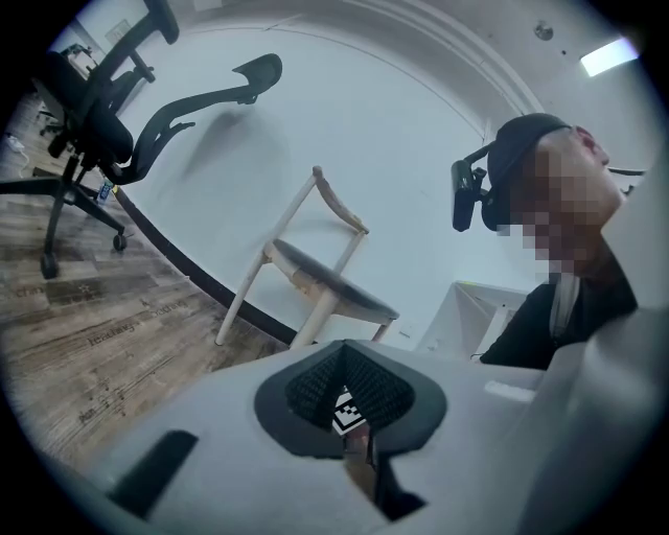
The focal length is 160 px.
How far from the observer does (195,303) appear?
0.524m

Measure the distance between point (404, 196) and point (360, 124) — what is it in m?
0.510

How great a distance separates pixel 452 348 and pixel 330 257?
3.253 ft

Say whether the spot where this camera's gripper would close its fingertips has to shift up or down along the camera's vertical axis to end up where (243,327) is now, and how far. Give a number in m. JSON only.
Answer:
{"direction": "down", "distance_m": 0.221}

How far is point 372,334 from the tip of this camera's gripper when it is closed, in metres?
0.751

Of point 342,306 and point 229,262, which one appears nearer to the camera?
point 342,306

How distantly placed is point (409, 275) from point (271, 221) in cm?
74.5

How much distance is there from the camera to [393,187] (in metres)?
0.770

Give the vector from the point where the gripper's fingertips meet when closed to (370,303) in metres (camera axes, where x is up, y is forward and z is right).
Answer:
(-0.013, 0.162, 0.050)

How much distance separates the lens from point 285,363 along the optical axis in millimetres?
78

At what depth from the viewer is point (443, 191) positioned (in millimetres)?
820

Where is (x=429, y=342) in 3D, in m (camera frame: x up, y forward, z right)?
(-0.448, 0.798, 0.535)

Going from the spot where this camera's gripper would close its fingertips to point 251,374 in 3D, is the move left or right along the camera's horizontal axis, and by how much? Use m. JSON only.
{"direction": "left", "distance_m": 0.050}

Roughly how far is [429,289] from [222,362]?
995mm

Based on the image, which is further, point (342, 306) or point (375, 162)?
point (375, 162)

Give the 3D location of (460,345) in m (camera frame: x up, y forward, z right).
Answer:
(-0.547, 0.856, 0.843)

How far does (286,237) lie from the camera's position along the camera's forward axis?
700 millimetres

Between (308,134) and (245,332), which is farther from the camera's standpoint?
(308,134)

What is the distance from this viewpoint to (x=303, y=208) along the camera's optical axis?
0.707 metres

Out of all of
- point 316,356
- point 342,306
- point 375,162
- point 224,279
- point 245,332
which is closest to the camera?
point 316,356

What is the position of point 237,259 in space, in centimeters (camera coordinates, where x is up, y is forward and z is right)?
(3.1, 66.8, -47.1)

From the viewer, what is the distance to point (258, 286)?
68.6 centimetres

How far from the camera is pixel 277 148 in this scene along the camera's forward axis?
677 millimetres

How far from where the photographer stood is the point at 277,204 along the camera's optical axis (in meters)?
0.689

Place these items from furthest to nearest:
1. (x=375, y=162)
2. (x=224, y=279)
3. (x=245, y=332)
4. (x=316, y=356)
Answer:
(x=375, y=162)
(x=224, y=279)
(x=245, y=332)
(x=316, y=356)

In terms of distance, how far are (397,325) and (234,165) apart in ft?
3.973

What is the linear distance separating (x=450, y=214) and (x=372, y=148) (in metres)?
0.607
